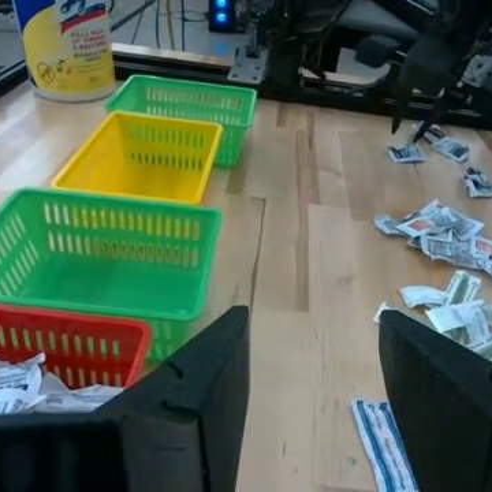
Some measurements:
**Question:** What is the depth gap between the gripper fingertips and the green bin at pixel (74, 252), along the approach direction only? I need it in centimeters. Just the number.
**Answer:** 22.8

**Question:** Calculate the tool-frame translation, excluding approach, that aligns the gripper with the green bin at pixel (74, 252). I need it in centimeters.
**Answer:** left 17.2, then down 6.4

